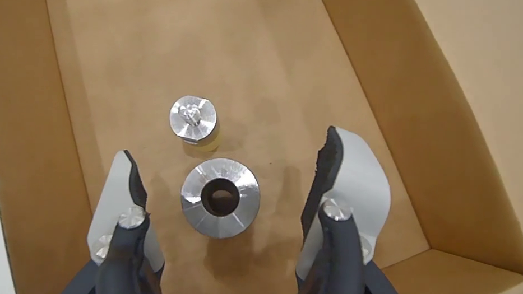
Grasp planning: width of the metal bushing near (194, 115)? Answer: 25 millimetres.
